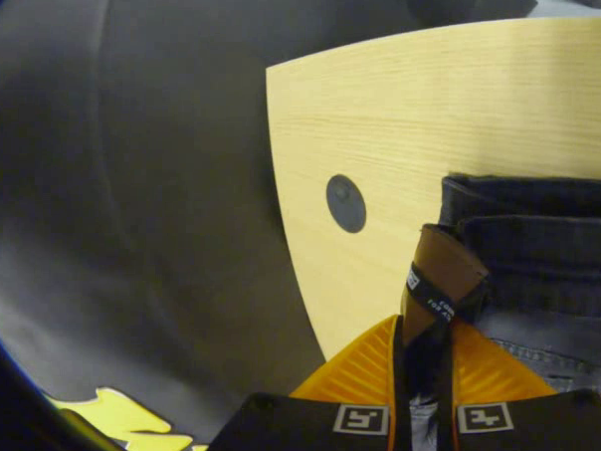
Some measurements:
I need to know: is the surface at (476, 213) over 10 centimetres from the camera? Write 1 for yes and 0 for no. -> 1
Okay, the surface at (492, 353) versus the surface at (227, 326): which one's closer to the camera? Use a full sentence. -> Between the surface at (492, 353) and the surface at (227, 326), the one closer to the camera is the surface at (492, 353).
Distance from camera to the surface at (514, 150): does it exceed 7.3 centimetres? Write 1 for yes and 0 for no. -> 1
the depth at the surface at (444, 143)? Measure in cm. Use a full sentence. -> In camera coordinates, the surface at (444, 143) has a depth of 18.6 centimetres.
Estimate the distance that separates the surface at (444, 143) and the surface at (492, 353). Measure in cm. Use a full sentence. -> distance from the surface at (444, 143) to the surface at (492, 353) is roughly 15.2 centimetres
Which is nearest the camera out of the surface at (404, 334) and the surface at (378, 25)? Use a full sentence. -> Checking the surface at (404, 334) against the surface at (378, 25), the one with less depth is the surface at (404, 334).
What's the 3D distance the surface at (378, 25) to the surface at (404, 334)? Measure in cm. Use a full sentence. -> Going straight from the surface at (378, 25) to the surface at (404, 334) covers 54.6 centimetres.
